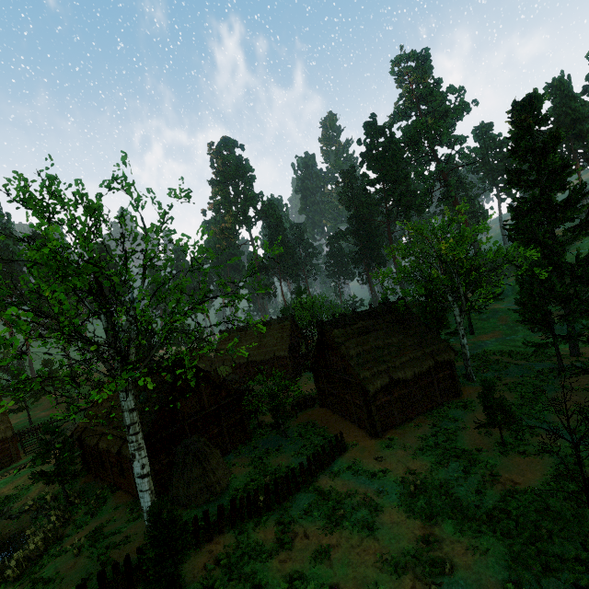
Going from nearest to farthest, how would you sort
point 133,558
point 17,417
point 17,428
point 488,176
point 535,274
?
1. point 133,558
2. point 535,274
3. point 17,428
4. point 17,417
5. point 488,176

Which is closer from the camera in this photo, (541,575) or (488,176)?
(541,575)

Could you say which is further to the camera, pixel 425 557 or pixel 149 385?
pixel 425 557

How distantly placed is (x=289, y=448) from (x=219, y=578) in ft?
33.2

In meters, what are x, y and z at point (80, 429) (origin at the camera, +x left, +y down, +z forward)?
(17.88, 11.27, 24.61)

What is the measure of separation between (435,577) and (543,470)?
295 inches

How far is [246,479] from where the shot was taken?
1772cm

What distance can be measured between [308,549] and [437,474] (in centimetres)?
716

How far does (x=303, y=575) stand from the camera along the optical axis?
36.4 ft

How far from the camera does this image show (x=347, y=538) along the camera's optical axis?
12.2 metres

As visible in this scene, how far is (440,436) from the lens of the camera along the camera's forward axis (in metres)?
17.7

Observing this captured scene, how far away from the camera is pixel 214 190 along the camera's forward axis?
75.6 metres

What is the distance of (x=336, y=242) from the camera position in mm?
77875

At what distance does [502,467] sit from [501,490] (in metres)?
1.72

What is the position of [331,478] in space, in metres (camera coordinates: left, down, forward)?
(-2.08, 10.23, 16.41)

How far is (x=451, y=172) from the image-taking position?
6694 centimetres

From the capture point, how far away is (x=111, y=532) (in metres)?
15.3

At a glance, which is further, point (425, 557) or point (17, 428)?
point (17, 428)

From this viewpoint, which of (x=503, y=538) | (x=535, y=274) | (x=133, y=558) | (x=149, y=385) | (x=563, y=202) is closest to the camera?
(x=149, y=385)

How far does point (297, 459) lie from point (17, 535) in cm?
2100

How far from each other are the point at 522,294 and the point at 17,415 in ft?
246

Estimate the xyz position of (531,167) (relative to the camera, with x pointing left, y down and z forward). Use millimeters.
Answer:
(-23474, -12535, 29172)

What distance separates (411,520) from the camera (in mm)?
12367
